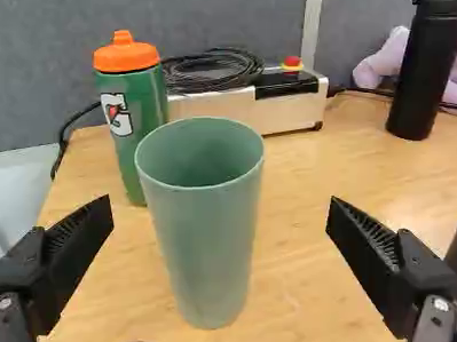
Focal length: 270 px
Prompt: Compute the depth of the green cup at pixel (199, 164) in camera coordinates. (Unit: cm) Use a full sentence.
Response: The estimated depth of the green cup at pixel (199, 164) from the camera is 24.1 cm.

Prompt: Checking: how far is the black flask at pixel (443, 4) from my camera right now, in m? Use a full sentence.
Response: The black flask at pixel (443, 4) sits 0.397 m from the camera.

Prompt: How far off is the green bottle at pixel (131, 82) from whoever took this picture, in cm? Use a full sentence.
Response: The green bottle at pixel (131, 82) lies at roughly 29.1 cm from the camera.

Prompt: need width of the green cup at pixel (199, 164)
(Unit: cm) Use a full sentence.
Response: Width-wise, the green cup at pixel (199, 164) comes in at 6.7 cm.

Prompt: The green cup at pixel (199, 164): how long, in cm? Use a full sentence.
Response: In the real world, the longest dimension of the green cup at pixel (199, 164) is about 17.9 cm.

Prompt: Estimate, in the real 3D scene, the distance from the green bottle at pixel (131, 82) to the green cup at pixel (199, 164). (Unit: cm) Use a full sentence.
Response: distance from the green bottle at pixel (131, 82) to the green cup at pixel (199, 164) is roughly 12.4 cm

